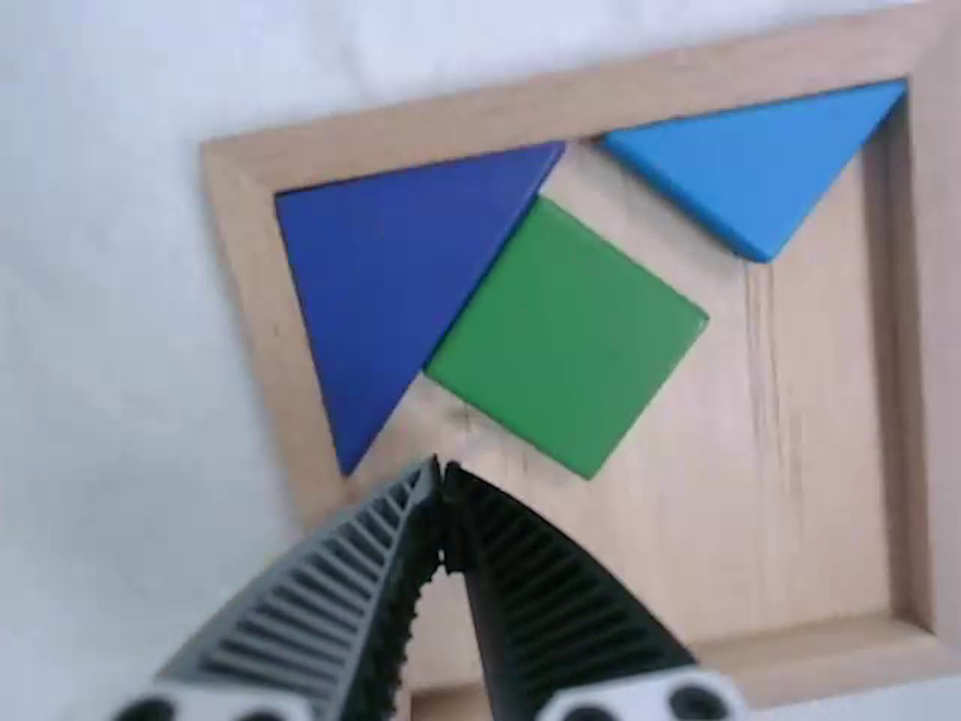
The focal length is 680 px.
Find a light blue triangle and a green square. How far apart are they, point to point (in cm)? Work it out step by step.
Light blue triangle: pixel (751, 158), depth ≈ 10.9 cm
Green square: pixel (569, 332), depth ≈ 11.6 cm
Gap across the image ≈ 3.9 cm
Depth gap = 11.6 − 10.9 = 0.7 cm
Distance = √(gap across the image² + depth gap²) = √(3.9² + 0.7²) = 4.0 cm
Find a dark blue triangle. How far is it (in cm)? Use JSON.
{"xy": [391, 286], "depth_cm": 11.3}
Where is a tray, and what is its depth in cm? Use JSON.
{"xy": [241, 269], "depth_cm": 11.2}
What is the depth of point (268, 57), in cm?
11.3
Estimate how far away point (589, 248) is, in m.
0.11
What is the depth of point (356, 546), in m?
0.10
